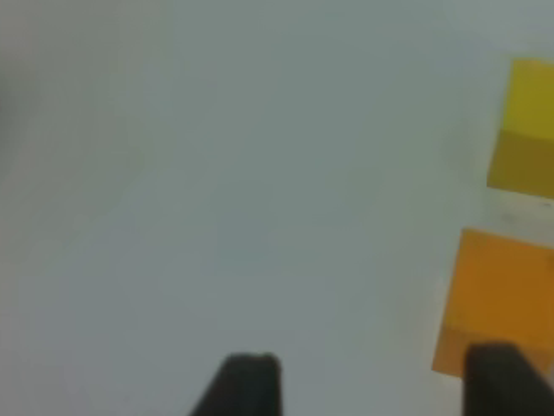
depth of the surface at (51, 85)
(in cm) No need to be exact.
47 cm.
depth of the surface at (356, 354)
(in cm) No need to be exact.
39 cm.
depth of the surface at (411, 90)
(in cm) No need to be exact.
47 cm.
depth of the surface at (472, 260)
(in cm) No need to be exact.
37 cm.
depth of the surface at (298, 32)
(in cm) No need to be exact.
49 cm.
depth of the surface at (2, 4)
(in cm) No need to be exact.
51 cm.
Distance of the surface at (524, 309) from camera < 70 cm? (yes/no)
Yes.
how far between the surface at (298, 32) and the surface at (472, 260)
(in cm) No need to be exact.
17 cm.
